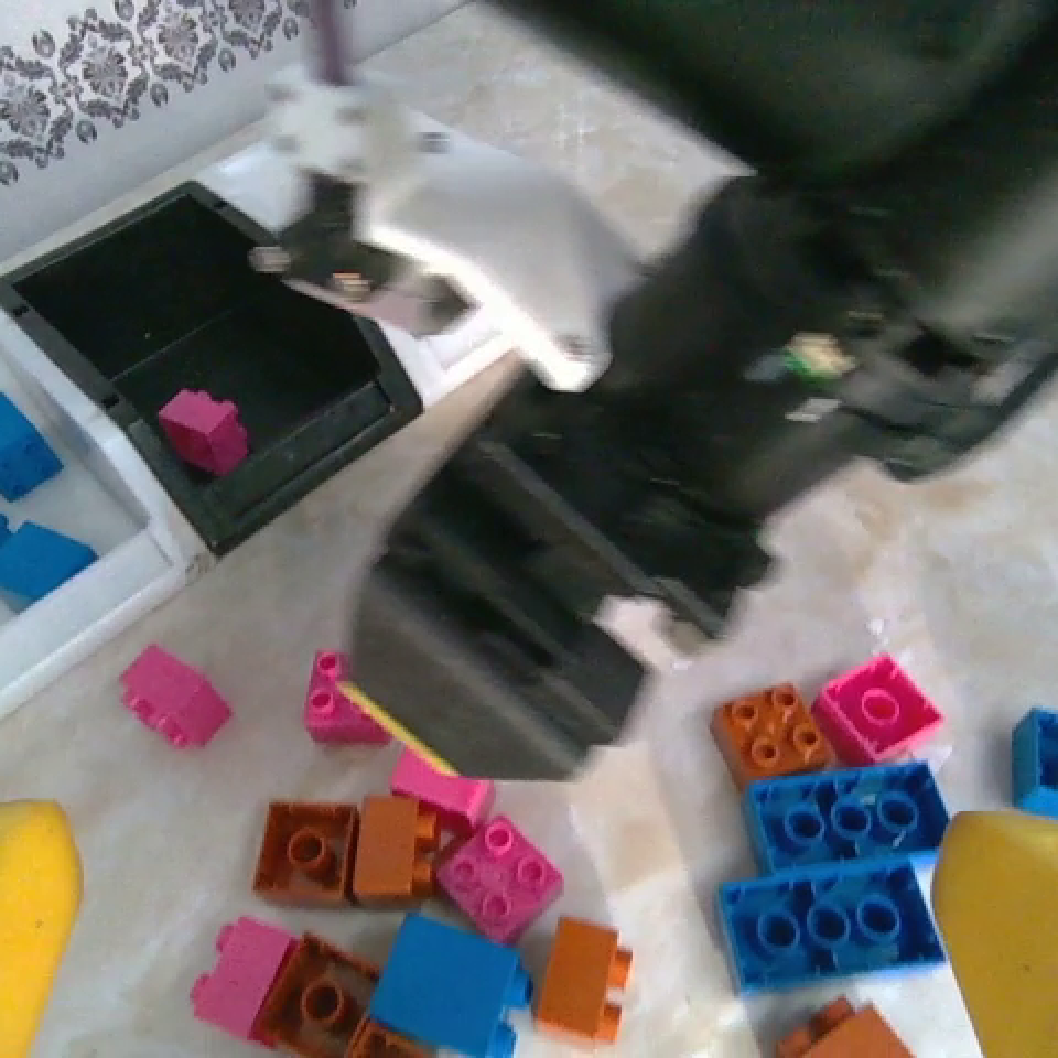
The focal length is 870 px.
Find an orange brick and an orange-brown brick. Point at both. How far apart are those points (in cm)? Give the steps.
Orange brick: at (395, 849), depth ≈ 28.8 cm
Orange-brown brick: at (768, 737), depth ≈ 31.3 cm
Gap across the image ≈ 13.6 cm
Depth gap = 31.3 - 28.8 = 2.5 cm
Distance = sqrt(gap across the image^2 + depth gap^2) = sqrt(13.6^2 + 2.5^2) = 13.8 cm
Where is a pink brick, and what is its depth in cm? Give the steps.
Position in the image: (499, 876)
Opposite edges: (464, 844), (536, 916)
Span in pixels = sqrt((536 - 464)^2 + (916 - 844)^2) = 102 px
Actual span ≈ 3.3 cm
Depth = focal length * actual span / span in pixels = 870 * 3.3 / 102 = 28.1 cm
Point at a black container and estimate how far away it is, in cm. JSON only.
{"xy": [150, 309], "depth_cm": 47.1}
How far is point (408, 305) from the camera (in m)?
0.182
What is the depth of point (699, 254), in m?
0.153
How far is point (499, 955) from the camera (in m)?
0.265
